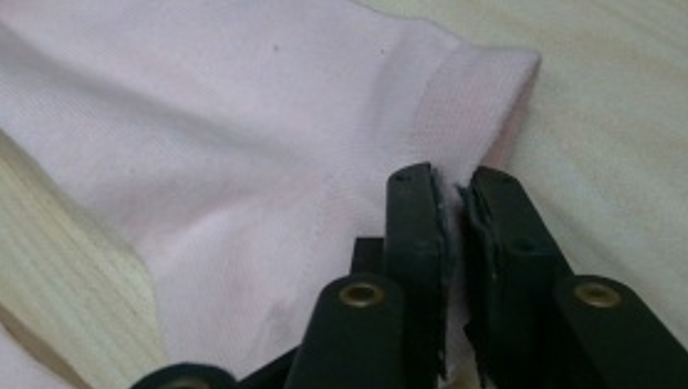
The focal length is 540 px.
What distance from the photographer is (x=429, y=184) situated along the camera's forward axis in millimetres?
89

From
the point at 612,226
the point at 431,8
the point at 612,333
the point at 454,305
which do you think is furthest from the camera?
the point at 431,8

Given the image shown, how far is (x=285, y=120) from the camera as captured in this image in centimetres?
10.4

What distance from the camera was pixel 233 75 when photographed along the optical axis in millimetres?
112

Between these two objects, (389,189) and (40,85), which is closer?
(389,189)

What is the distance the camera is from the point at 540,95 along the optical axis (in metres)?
0.12

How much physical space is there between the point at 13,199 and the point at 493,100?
113 millimetres

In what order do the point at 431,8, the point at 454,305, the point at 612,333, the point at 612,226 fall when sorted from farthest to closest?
the point at 431,8 → the point at 612,226 → the point at 454,305 → the point at 612,333

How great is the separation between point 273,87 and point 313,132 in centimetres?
1.4

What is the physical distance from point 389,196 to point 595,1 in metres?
0.08

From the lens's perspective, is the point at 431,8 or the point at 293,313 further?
the point at 431,8

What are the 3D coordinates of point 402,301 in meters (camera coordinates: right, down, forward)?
(0.008, 0.014, 0.069)

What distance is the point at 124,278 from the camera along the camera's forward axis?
0.408ft

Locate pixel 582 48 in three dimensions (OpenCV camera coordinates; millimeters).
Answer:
(55, -33, 117)

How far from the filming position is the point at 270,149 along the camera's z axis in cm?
10.1

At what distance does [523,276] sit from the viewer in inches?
2.83

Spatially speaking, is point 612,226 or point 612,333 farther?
point 612,226

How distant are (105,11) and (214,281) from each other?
0.07 meters

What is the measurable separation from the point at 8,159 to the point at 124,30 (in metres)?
0.04

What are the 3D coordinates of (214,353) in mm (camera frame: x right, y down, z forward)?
(-22, 27, 95)

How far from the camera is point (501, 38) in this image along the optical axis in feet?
0.40

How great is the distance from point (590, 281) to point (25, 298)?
0.12m

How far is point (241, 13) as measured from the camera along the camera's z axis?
11.8cm
